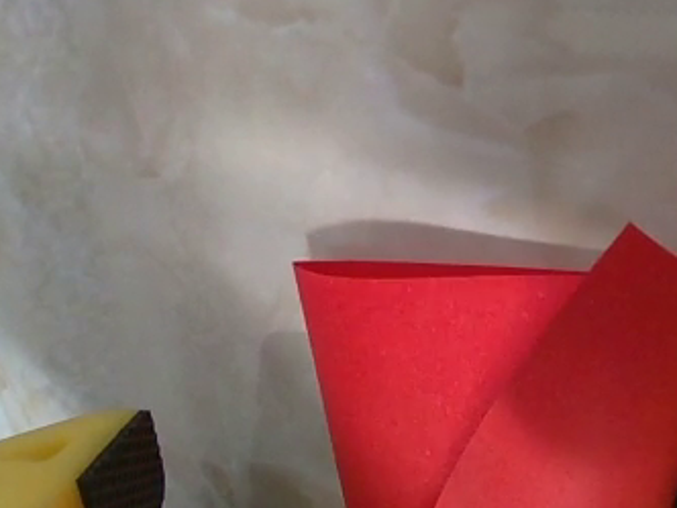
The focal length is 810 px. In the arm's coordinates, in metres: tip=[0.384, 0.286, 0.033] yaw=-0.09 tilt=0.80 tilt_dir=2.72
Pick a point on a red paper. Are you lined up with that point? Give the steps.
Red paper: pixel (516, 411)
Going straight down, the gripper lands at: (453, 428)
Offset right in the image ≈ 0.009 m
Offset up in the image ≈ 0.007 m
Image right, in the arm's axes = (cos(yaw), sin(yaw)) = (cos(-0.09), sin(-0.09)) = (0.996, -0.090)
Image up, in the arm's axes = (-sin(yaw), cos(yaw)) = (0.090, 0.996)
Move = offset right * image right + offset up * image up = 0.009 * (0.996, -0.090) + 0.007 * (0.090, 0.996) = (0.010, 0.006) m
Target = tip + move = (0.384, 0.286) + (0.010, 0.006) = (0.394, 0.292) m
Distance to move = sqrt(0.010^2 + 0.006^2) = 0.012 m
Lined up (within 0.02 m)? 0.012 < 0.02, so yes
